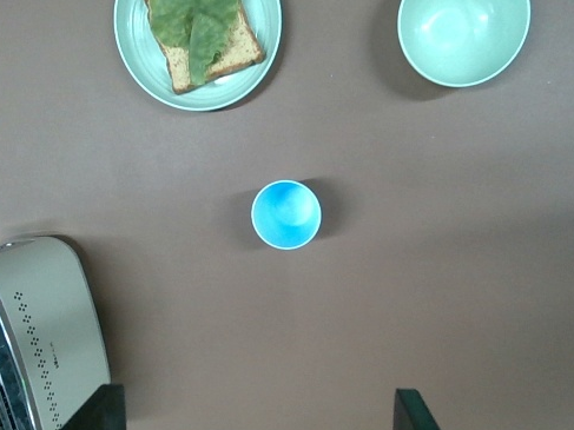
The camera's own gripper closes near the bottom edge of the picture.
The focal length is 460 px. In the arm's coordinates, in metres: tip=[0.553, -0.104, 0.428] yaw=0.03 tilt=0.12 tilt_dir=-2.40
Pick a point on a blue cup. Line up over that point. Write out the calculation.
Blue cup: at (287, 212)
Where the gripper would land: (311, 233)
Gap right in the picture ≈ -0.029 m
Gap up in the picture ≈ 0.028 m
Picture right, in the arm's axes = (cos(yaw), sin(yaw)) = (cos(0.03), sin(0.03)) = (1.000, 0.030)
Picture up, in the arm's axes = (-sin(yaw), cos(yaw)) = (-0.030, 1.000)
Move = gap right · picture right + gap up · picture up = -0.029 · (1.000, 0.030) + 0.028 · (-0.030, 1.000) = (-0.030, 0.027) m
Goal = tip + move = (0.553, -0.104) + (-0.030, 0.027) = (0.523, -0.077) m
Length of the move = √((-0.030)² + 0.027²) = 0.040 m
Lined up already (within 0.02 m)? 0.040 ≥ 0.02, so no
